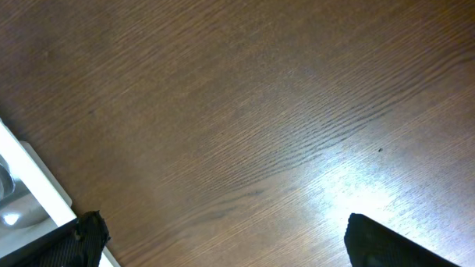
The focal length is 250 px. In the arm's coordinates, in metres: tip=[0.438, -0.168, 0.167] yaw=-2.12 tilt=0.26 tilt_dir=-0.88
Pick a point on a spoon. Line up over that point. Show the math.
Spoon: pixel (18, 211)
Where the gripper would land: (209, 136)
Offset right in the image: about -0.190 m
Offset up in the image: about -0.072 m
Image right, in the arm's axes = (cos(yaw), sin(yaw)) = (cos(-2.12), sin(-2.12)) = (-0.522, -0.853)
Image up, in the arm's axes = (-sin(yaw), cos(yaw)) = (0.853, -0.522)
Move = offset right * image right + offset up * image up = -0.190 * (-0.522, -0.853) + (-0.072) * (0.853, -0.522) = (0.038, 0.200) m
Goal = tip + move = (0.438, -0.168) + (0.038, 0.200) = (0.476, 0.032) m
Length of the move = sqrt(0.038^2 + 0.200^2) = 0.204 m
Already lined up (within 0.02 m)? 0.204 >= 0.02, so no
